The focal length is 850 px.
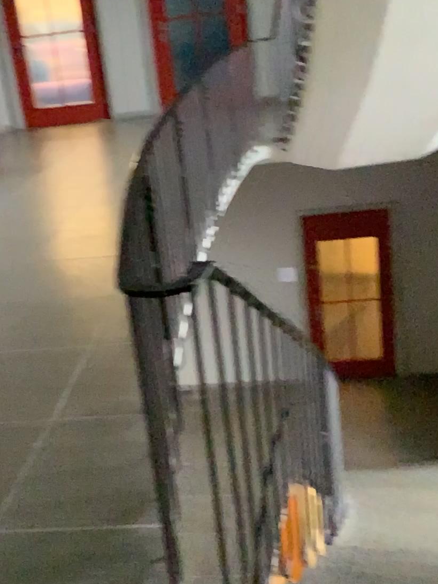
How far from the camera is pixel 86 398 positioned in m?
3.16

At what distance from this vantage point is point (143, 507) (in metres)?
2.48

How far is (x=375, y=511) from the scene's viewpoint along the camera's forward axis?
14.6ft

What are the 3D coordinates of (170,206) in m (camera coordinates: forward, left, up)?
(4.11, 0.23, 0.41)

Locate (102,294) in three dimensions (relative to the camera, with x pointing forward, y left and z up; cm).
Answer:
(425, 58, -1)

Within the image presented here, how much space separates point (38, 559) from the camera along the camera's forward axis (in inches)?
90.1

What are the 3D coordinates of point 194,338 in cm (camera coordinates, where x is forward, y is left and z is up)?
(229, 7, -13)

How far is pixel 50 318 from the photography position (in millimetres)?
4004

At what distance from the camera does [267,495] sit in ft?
8.70

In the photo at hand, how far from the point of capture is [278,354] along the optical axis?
2958mm

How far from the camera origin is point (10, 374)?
11.3 ft

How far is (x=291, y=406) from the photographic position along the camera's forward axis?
2.97 metres
